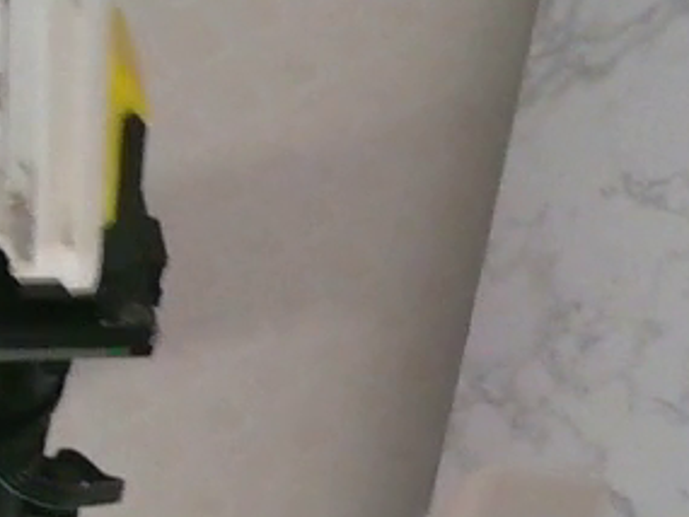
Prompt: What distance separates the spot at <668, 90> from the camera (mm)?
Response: 540

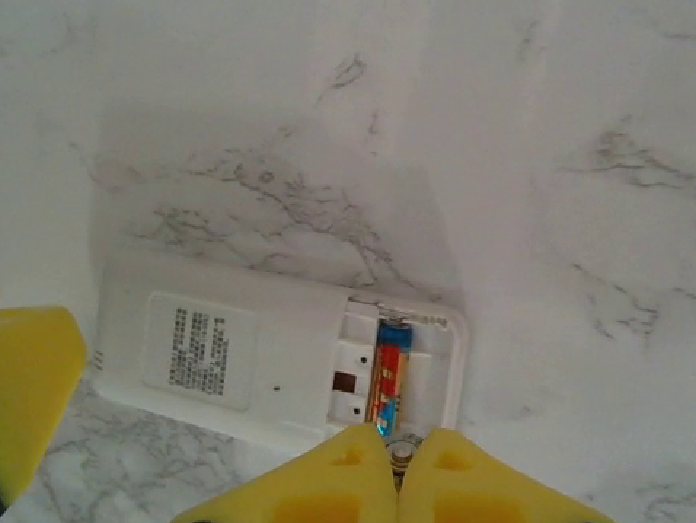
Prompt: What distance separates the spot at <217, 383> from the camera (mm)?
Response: 187

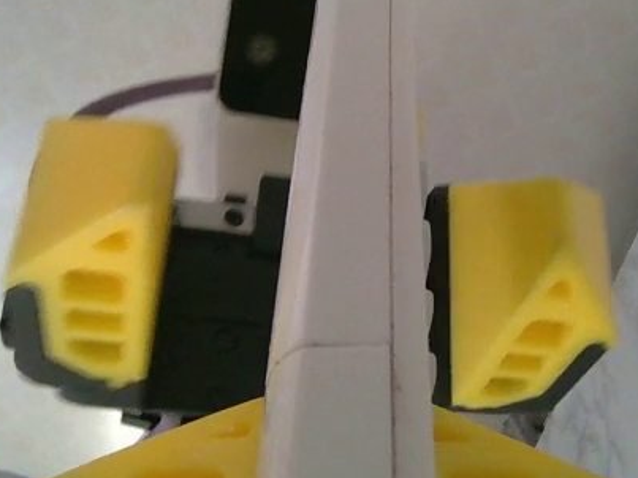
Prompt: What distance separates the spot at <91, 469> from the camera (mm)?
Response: 71

